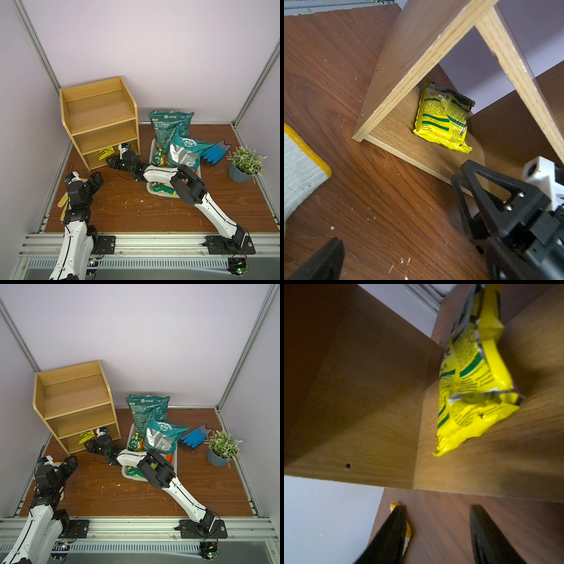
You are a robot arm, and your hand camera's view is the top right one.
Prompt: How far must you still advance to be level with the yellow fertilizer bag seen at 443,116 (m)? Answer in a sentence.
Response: The remaining forward travel before the fingers are even with the yellow fertilizer bag seen at 443,116 is 0.197 m.

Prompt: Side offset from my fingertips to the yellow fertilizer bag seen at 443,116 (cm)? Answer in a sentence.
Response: Measured sideways from the fingers, the position of the yellow fertilizer bag seen at 443,116 is 5.5 cm to the right.

